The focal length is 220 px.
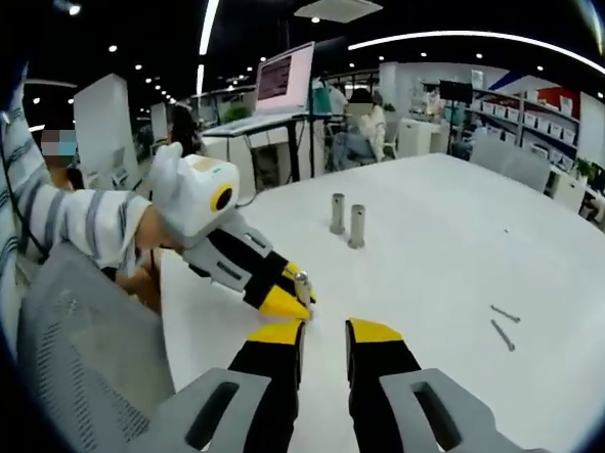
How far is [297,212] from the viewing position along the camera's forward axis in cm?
43.2

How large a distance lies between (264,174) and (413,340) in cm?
233.8

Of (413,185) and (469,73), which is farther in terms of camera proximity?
(469,73)

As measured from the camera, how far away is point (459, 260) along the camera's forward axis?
26.5 cm

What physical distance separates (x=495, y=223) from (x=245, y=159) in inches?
46.28

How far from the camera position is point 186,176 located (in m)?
0.15

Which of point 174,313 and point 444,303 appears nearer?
point 444,303

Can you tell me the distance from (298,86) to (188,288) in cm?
62.3

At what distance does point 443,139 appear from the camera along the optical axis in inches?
115.05

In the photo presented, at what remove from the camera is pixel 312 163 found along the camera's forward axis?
6.665 feet

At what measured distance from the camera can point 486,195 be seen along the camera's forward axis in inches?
17.79

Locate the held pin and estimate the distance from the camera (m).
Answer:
(303, 283), 0.195 m

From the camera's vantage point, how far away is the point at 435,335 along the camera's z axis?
0.17m

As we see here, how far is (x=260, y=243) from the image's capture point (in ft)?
0.74

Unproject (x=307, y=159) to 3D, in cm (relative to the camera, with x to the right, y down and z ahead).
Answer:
(4.4, -65.5, 203.9)

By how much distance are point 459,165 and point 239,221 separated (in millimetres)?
906

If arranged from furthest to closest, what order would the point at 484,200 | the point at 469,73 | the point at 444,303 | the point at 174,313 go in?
the point at 469,73 > the point at 484,200 > the point at 174,313 > the point at 444,303

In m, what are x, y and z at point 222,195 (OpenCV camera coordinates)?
(-0.066, -0.025, 0.170)
